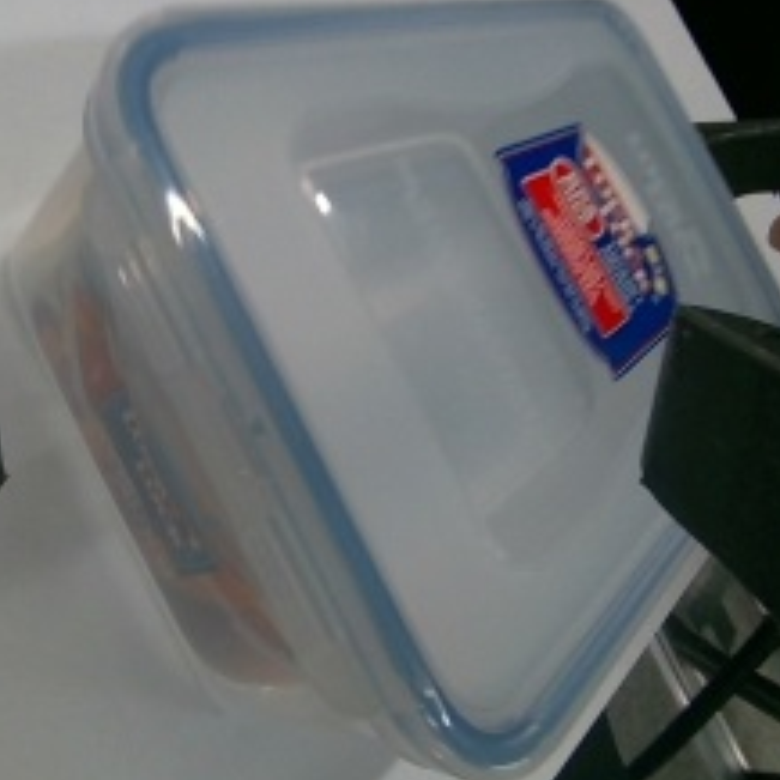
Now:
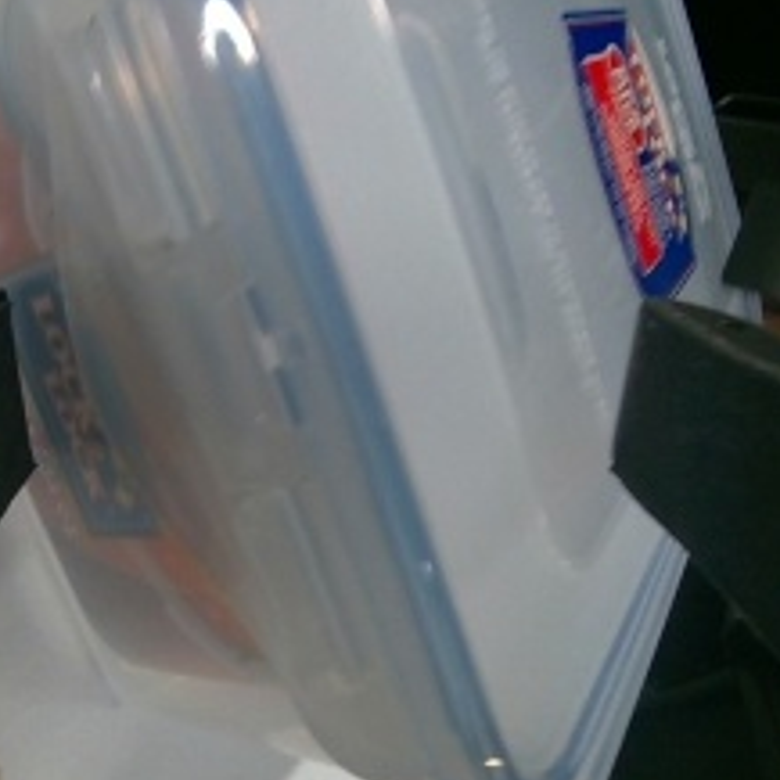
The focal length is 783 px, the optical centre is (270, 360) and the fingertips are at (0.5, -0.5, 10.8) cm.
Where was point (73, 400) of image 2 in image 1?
[155, 479]
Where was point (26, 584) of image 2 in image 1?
[145, 622]
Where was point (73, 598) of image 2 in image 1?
[177, 629]
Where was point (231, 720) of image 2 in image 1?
[313, 719]
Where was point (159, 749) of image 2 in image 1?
[258, 752]
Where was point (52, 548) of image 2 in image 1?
[158, 590]
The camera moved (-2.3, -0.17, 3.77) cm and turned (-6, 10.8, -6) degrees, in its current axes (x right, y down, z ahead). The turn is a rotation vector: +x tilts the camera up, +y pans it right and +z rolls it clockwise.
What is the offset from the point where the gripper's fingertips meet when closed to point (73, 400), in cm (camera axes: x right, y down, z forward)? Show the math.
In image 1: (155, 479)
Lens distortion: small
Corrected for the turn = (155, 479) rotated by (6, -10.8, 6) degrees = (-8, 379)
Parallax in x = -8 − 73 = -81 px
Pixels from centre = -8 − 270 = -278 px
Depth = (focal length × move right − pixels from centre × move ahead) ÷ parallax = (783 × (-2.3) − (-278) × 3.77) ÷ (-81) = (-1800.9 − (-1048.06)) ÷ (-81) = -752.84 ÷ (-81) = 9.3 cm
Right of the camera = (x − centre x) × depth ÷ focal length = (73 − 270) × 9.3 ÷ 783 = -2.3 cm
Down from the camera = (y − centre y) × depth ÷ focal length = (400 − 360) × 9.3 ÷ 783 = 0.5 cm
Offset = (right, down, depth) − fingertips = (-2.3, 0.5, 9.3) − (0.5, -0.5, 10.8) = (-2.8, 1.0, -1.5) cm
If I closed now, would that point be between the fingertips? maybe
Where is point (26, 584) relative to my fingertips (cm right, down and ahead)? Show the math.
In image 1: (145, 622)
Lens distortion: small
Corrected for the turn = (145, 622) rotated by (6, -10.8, 6) degrees = (-30, 522)
Parallax in y = 522 − 584 = -62 px
Pixels from centre = 522 − 360 = 162 px
Depth = (focal length × move down − pixels from centre × move ahead) ÷ parallax = (783 × (-0.17) − 162 × 3.77) ÷ (-62) = (-133.11 − 610.74) ÷ (-62) = -743.85 ÷ (-62) = 12.0 cm
Right of the camera = (x − centre x) × depth ÷ focal length = (26 − 270) × 12.0 ÷ 783 = -3.7 cm
Down from the camera = (y − centre y) × depth ÷ focal length = (584 − 360) × 12.0 ÷ 783 = 3.4 cm
Offset = (right, down, depth) − fingertips = (-3.7, 3.4, 12.0) − (0.5, -0.5, 10.8) = (-4.2, 3.9, 1.2) cm
If I closed now, would that point be between the fingertips? no
